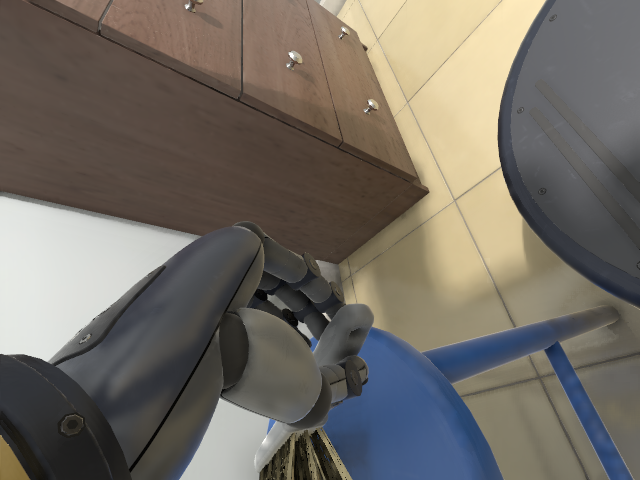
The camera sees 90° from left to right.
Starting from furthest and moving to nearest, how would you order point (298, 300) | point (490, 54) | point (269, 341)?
point (490, 54), point (298, 300), point (269, 341)

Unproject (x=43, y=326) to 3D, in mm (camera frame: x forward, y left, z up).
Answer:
(580, 500, -156)

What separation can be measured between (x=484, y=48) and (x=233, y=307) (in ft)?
3.172

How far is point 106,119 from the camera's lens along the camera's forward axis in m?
0.558

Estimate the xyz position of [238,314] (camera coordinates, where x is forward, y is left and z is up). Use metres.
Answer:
(0.100, 0.025, -0.023)

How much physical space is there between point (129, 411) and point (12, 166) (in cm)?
79.3

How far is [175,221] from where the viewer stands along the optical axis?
804 mm

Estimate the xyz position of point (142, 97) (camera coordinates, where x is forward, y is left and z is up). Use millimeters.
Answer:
(534, 296, 237)

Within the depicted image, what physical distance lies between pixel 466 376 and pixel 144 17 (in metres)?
0.664

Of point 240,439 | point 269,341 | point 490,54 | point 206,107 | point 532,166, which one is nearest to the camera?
point 269,341

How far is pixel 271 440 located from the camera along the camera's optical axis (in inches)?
10.18

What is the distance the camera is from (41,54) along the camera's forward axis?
46.3 centimetres

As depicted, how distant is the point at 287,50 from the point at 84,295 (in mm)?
691

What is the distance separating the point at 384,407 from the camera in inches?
10.09

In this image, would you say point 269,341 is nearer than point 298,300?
Yes

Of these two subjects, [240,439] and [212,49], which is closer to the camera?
[212,49]

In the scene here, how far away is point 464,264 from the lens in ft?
2.350

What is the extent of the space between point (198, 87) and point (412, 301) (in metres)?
0.659

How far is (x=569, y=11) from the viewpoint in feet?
1.285

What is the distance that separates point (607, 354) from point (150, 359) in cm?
64.9

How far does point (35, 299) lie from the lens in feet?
1.950

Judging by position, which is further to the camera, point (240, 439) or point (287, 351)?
point (240, 439)

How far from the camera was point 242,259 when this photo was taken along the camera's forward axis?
116 millimetres
